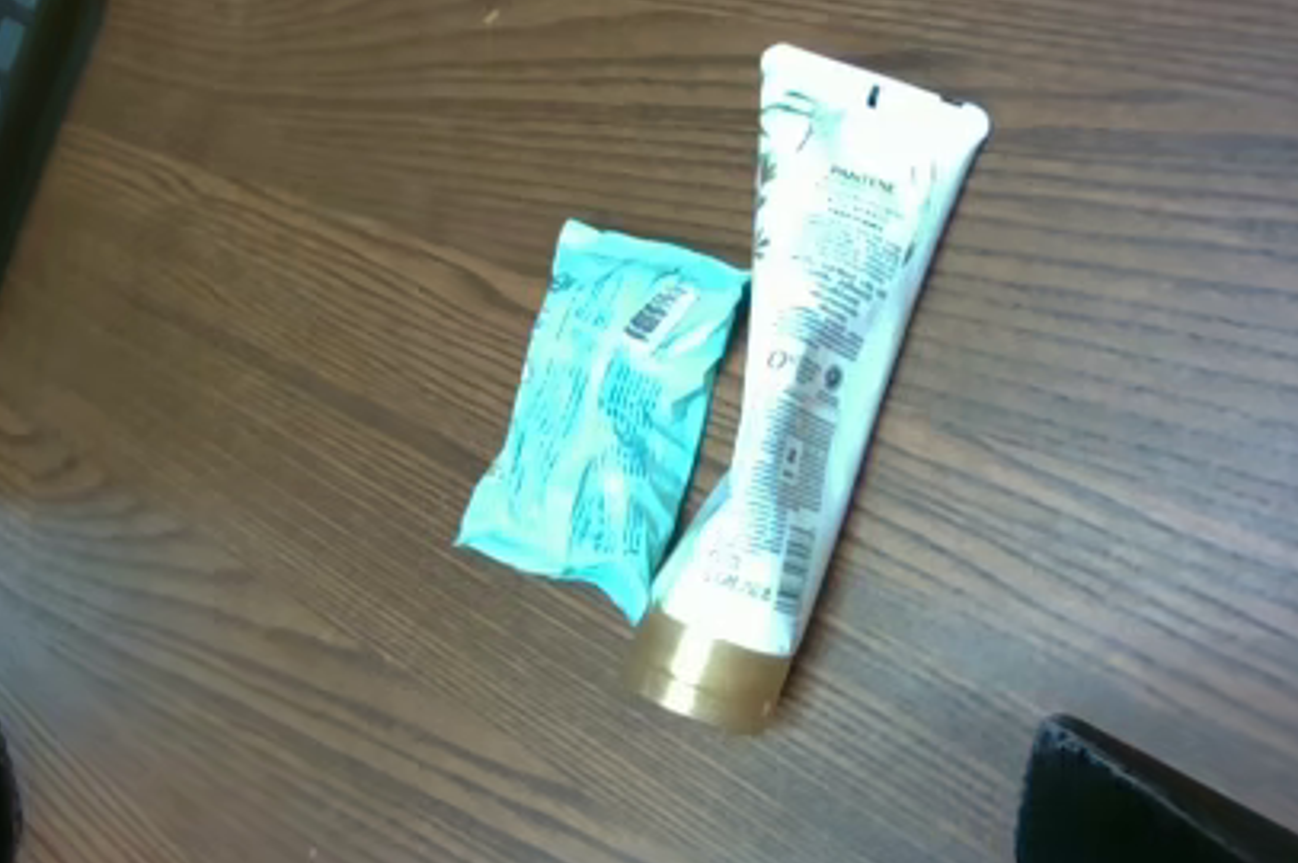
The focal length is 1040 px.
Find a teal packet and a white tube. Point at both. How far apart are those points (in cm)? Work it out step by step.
Teal packet: at (605, 420), depth ≈ 35.2 cm
White tube: at (816, 349), depth ≈ 30.8 cm
Gap across the image ≈ 6.3 cm
Depth gap = 35.2 − 30.8 = 4.4 cm
Straight-line distance = √(gap across the image² + depth gap²) = √(6.3² + 4.4²) = 7.7 cm
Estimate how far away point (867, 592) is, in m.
0.328
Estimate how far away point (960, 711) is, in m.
0.308
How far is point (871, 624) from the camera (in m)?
0.325
